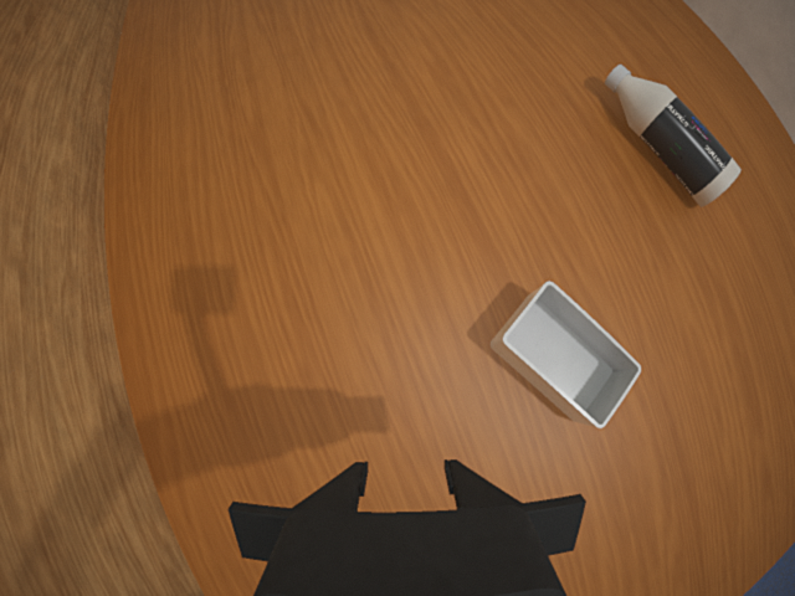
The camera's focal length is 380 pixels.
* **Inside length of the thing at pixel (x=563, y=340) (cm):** 9.5
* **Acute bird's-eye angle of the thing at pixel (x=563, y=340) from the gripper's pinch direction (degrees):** 43
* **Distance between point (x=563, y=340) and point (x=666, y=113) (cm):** 24.0
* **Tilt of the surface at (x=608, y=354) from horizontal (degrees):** 89
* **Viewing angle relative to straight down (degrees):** 12
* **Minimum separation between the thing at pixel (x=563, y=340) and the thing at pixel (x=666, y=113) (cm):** 19.0
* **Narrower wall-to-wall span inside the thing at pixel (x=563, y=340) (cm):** 5.1
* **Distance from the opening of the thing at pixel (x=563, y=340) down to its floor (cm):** 4.0
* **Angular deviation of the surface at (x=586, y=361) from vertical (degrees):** 90
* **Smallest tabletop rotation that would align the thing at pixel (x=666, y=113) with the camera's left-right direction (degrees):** 51
